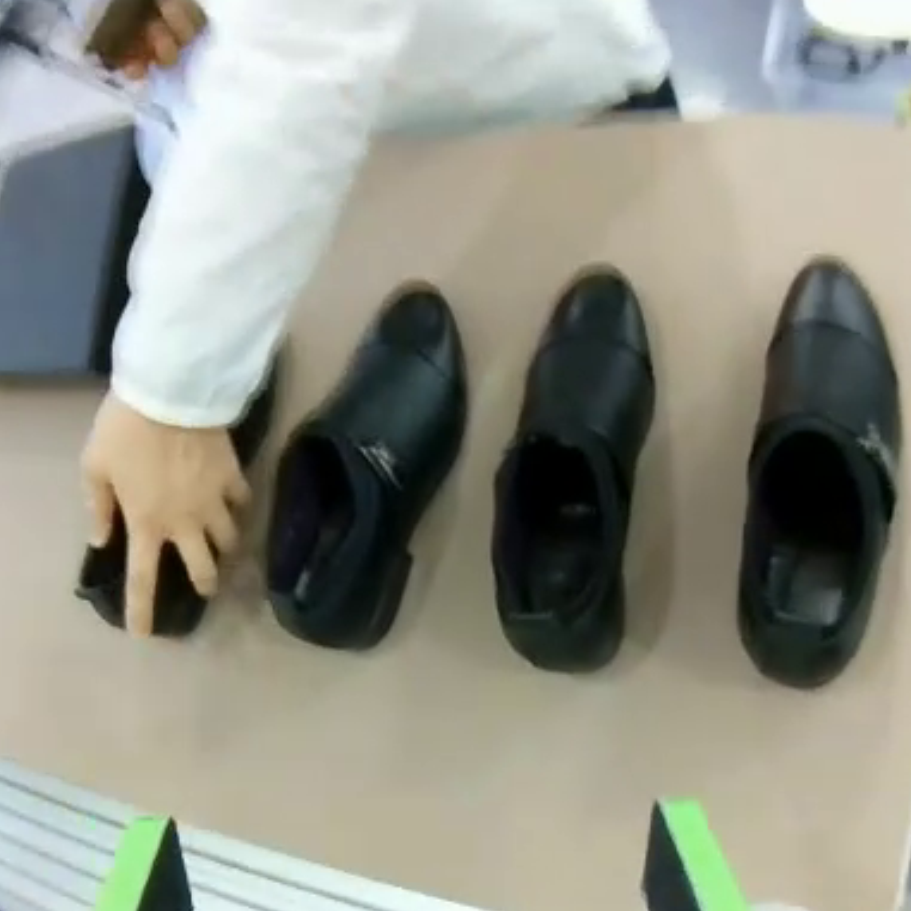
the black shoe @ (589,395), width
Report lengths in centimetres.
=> 7.3 centimeters
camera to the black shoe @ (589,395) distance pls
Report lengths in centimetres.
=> 49.3 centimeters
